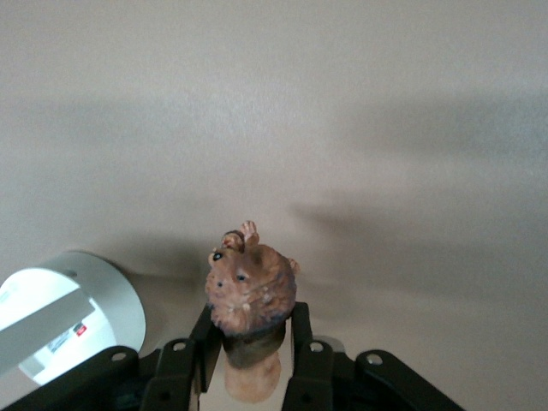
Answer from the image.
Operator: Pixel 501,124 and pixel 142,308: which of them is farther from the lens?
Robot: pixel 142,308
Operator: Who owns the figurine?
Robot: I can't tell who owns it from the photo.
Operator: Taking 0.1 m as the threshold, is pixel 504,212 beyond it from the camera? True or false?
Robot: true
Operator: Work out how far the spot at 249,295 is from the camera's viewpoint.
Robot: 0.115 m
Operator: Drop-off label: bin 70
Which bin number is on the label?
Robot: Bin 70
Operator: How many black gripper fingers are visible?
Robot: Two fingers
Operator: Along the viewing direction, how far away is pixel 397,274?
Robot: 0.227 m
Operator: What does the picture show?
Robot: A black gripper is at a small brown animal figurine on a plain pale surface, with a round white object at the left.
